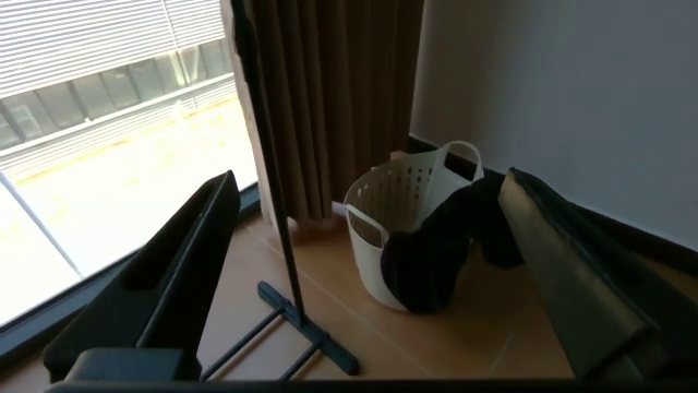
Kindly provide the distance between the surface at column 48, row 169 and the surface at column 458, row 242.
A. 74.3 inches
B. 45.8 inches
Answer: B.
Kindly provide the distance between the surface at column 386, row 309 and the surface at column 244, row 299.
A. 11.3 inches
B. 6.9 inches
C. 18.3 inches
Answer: C.
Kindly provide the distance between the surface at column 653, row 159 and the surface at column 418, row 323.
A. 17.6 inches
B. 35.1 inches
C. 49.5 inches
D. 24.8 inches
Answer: B.
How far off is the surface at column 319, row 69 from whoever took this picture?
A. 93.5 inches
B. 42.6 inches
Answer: B.
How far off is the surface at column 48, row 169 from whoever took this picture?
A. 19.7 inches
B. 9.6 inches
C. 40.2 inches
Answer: C.
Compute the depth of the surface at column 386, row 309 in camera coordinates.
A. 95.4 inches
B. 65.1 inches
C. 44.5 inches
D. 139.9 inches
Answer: C.
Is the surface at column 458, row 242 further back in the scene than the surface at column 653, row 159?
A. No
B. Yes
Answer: A.
